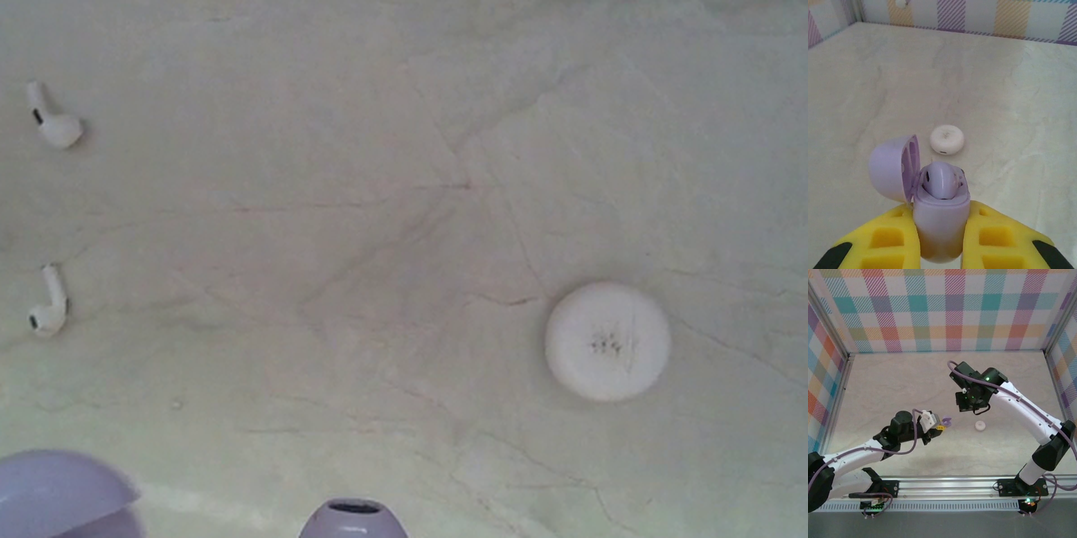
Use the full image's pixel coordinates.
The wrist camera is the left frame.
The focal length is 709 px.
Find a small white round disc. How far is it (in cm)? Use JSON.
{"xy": [605, 341], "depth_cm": 28.0}
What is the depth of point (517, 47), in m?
0.288
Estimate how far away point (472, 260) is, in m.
0.302
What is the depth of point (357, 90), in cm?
29.7
